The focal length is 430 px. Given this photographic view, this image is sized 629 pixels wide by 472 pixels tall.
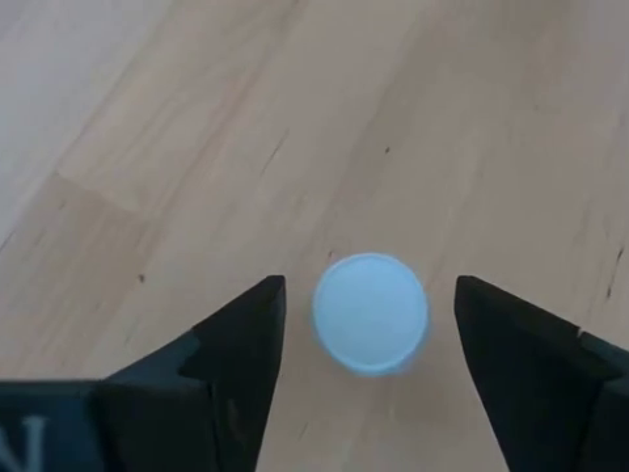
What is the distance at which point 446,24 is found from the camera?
0.18 meters

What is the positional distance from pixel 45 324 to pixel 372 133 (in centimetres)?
13.8

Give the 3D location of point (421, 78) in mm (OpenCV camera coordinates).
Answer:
(46, -67, 177)

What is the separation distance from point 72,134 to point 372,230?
0.12 metres

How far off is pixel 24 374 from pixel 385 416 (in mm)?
123

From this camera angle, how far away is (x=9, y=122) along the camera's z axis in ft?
0.53

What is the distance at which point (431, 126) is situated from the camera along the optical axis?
0.17 meters

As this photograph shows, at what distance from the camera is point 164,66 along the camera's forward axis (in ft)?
0.56

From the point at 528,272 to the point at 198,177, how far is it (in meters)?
0.13

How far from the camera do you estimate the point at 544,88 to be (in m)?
0.18

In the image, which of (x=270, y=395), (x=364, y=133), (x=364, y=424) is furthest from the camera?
(x=364, y=133)

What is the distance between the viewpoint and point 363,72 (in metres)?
0.18

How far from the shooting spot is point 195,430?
0.05 metres

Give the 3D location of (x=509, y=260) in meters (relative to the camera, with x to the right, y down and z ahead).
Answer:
(0.077, 0.009, 0.163)

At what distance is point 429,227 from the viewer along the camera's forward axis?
164 millimetres

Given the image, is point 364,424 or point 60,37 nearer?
point 364,424

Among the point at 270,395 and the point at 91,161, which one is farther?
the point at 91,161

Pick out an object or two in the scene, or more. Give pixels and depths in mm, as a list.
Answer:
- white-capped bottle (368, 312): 94 mm
